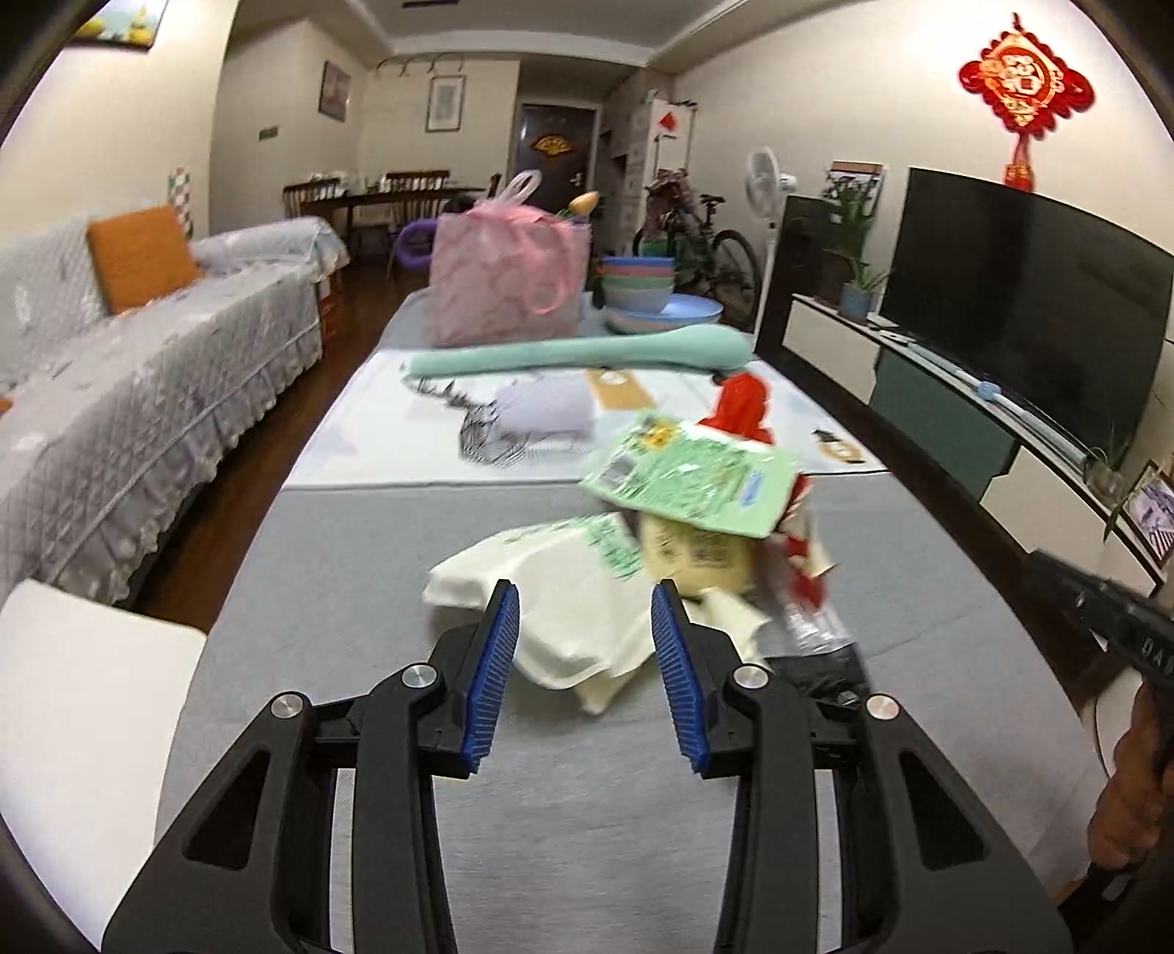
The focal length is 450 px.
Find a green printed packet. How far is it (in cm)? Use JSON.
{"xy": [706, 478], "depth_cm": 27.6}
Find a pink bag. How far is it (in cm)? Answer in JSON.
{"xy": [507, 263], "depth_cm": 49.7}
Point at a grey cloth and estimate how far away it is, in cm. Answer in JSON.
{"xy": [585, 839], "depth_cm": 14.1}
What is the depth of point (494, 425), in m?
0.413
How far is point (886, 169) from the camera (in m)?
1.352
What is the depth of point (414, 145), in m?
3.488
